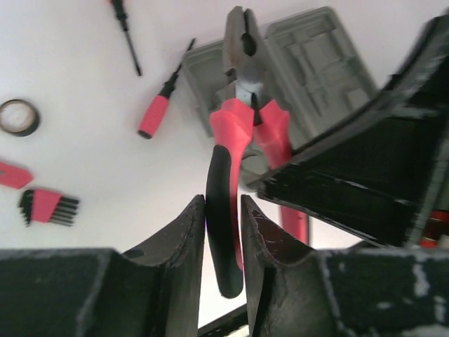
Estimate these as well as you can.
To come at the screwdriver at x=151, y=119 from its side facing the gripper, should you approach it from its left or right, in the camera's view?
Right.
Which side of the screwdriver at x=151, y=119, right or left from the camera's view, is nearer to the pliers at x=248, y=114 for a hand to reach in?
Right.
